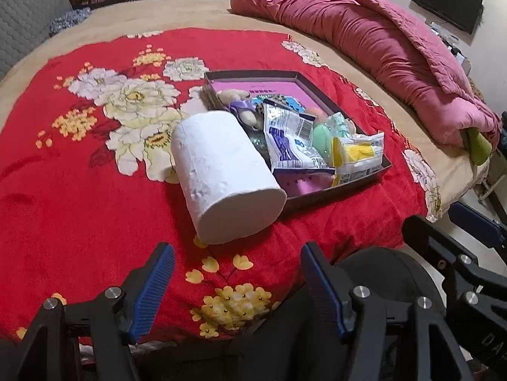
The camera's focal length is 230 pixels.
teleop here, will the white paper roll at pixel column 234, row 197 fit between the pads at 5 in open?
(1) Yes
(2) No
1
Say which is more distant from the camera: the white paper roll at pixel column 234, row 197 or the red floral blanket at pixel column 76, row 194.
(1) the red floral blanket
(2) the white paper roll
1
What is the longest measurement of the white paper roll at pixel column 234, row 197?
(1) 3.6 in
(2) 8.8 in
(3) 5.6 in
3
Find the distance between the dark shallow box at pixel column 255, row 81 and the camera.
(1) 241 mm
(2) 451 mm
2
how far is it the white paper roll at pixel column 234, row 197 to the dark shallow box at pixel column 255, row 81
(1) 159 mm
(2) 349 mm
2
